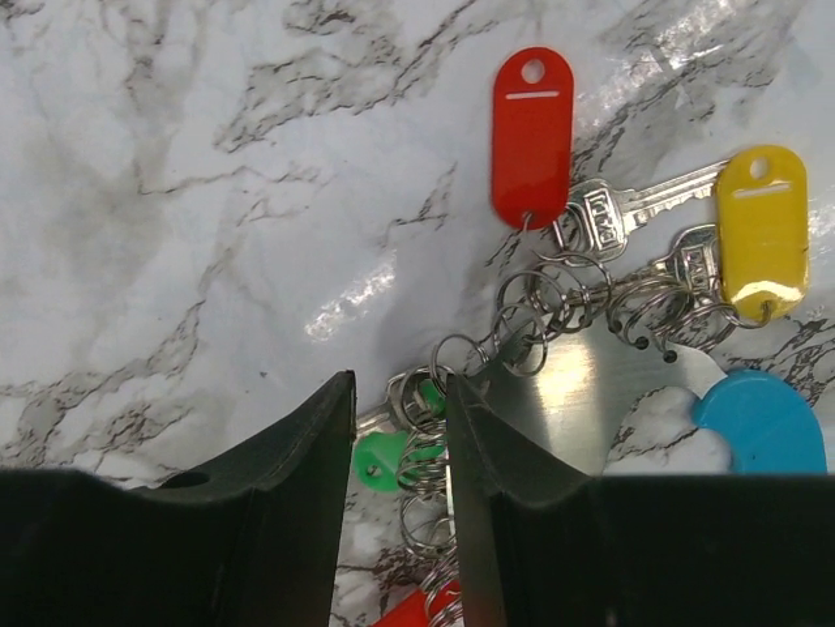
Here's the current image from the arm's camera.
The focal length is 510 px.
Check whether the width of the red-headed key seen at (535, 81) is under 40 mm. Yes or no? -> Yes.
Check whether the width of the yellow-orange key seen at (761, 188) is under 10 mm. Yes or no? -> No.
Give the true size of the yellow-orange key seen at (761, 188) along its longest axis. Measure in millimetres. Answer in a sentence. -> I'd say 49 mm.
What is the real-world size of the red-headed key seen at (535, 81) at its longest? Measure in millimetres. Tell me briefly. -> Around 49 mm, longest side.
